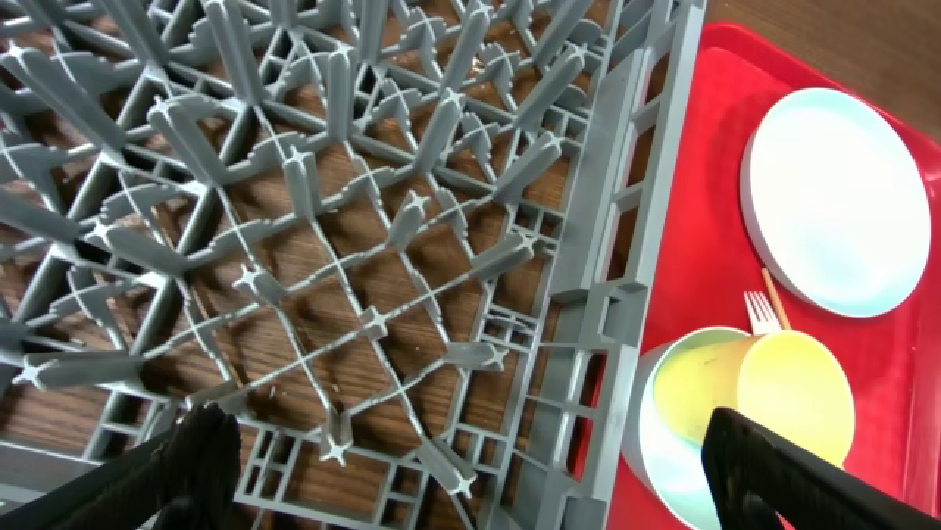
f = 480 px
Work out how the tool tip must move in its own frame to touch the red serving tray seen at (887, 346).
Right 13.4 inches / down 6.1 inches / forward 9.7 inches.
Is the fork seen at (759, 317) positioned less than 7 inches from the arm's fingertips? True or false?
False.
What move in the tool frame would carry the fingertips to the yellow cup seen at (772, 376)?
Right 6.2 inches / down 3.4 inches / forward 4.9 inches.
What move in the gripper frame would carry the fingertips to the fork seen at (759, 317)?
Right 8.3 inches / down 4.5 inches / forward 8.8 inches.
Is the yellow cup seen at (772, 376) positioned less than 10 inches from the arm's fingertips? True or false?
True.
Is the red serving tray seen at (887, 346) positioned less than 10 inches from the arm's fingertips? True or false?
False.
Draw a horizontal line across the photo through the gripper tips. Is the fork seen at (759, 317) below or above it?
Above.
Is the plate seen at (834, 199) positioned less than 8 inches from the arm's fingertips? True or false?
False.
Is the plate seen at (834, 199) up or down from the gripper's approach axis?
Down.
